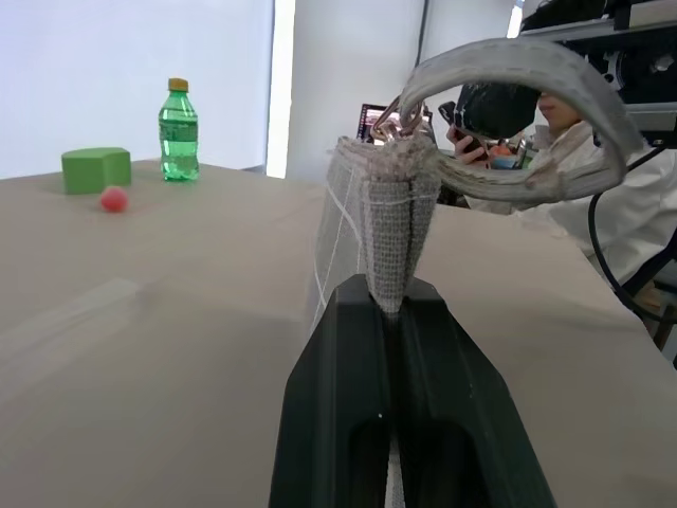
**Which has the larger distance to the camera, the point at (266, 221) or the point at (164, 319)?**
the point at (266, 221)

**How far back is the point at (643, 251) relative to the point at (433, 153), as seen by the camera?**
860 millimetres

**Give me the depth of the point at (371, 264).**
72 millimetres

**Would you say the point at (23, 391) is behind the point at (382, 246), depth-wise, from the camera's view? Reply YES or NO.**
YES

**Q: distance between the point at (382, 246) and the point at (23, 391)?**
231 millimetres

